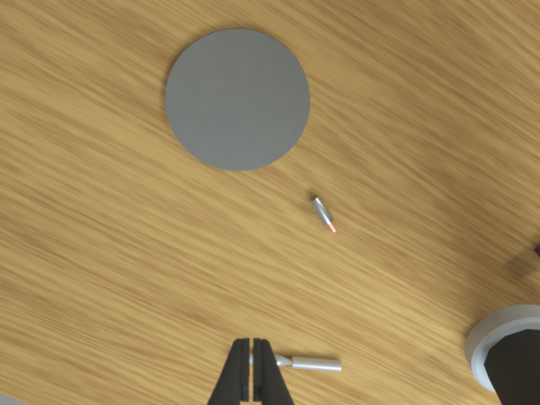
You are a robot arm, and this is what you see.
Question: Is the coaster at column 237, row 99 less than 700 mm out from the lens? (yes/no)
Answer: yes

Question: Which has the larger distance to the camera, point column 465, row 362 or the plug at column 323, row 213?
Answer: I think point column 465, row 362.

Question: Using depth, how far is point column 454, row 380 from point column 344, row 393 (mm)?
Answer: It's about 104 mm.

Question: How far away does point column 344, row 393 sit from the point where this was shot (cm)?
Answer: Estimated at 50.6 cm.

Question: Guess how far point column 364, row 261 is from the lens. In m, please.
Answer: 0.437 m from the camera.

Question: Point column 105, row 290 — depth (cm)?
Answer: Roughly 44.6 cm from the viewpoint.

